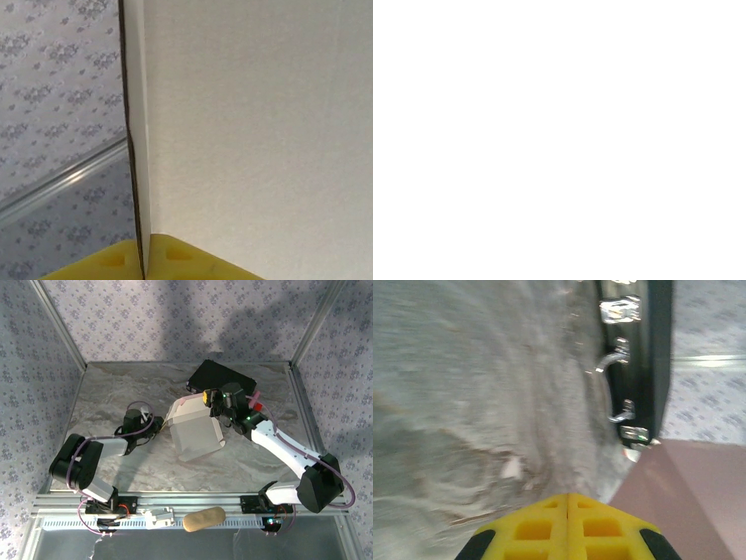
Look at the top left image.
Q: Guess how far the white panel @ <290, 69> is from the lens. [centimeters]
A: 11.3
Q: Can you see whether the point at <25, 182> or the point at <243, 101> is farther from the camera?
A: point at <25, 182>
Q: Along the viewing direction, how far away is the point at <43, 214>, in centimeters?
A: 80.6
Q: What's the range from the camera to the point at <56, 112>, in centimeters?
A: 68.6
